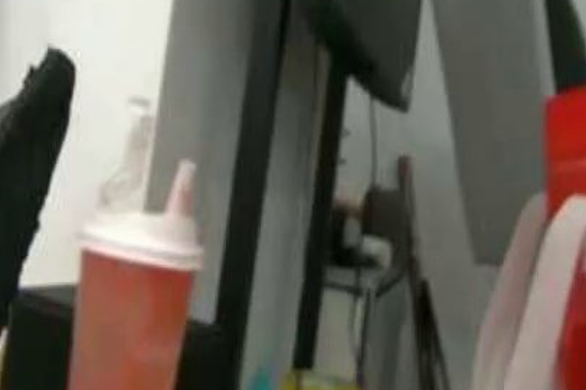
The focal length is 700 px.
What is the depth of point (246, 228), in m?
1.011
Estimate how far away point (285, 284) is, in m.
1.338
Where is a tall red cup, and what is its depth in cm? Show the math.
Location: (138, 259)
Endpoints: (70, 356), (176, 367)
Size in pixels = √((176 - 70)² + (367 - 356)²) = 107 px
Physical size ≈ 7.0 cm
Depth = focal length · physical size / size in pixels = 700 · 7.0 / 107 = 45.8 cm
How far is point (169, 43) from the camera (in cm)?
90.1
